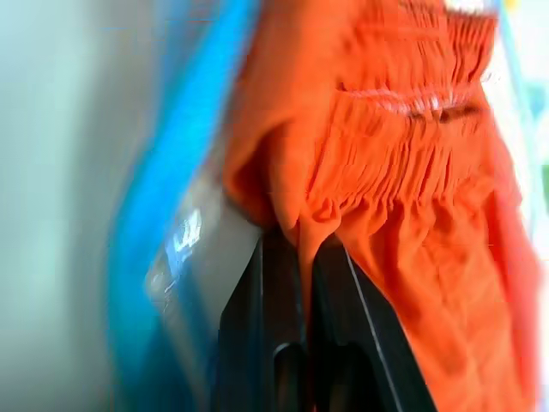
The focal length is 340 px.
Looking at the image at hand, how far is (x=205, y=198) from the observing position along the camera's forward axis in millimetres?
81

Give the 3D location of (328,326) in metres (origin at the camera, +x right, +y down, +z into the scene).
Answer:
(0.011, 0.022, 0.061)

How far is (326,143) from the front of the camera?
0.092 metres

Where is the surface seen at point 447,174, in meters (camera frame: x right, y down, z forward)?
(0.063, -0.011, 0.120)

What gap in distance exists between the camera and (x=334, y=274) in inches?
2.66

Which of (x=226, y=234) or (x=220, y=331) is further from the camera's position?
(x=226, y=234)

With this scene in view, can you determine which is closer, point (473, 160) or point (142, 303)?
point (142, 303)

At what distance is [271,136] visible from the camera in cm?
8.0

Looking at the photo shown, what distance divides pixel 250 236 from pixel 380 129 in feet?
0.172

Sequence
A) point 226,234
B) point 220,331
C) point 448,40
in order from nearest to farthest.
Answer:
1. point 220,331
2. point 226,234
3. point 448,40

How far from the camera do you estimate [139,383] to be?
73 mm

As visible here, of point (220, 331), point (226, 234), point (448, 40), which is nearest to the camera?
point (220, 331)

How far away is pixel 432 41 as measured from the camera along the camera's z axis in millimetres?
122

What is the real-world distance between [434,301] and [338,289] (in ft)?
0.192

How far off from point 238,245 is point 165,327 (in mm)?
25

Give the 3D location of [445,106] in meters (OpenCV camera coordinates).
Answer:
(0.065, -0.037, 0.125)

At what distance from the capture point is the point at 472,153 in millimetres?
128

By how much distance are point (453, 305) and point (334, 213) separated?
0.057 m

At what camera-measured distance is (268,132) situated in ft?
0.261

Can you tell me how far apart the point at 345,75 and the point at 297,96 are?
2.7 centimetres

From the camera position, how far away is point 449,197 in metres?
0.121

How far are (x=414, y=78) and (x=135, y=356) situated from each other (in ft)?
0.389
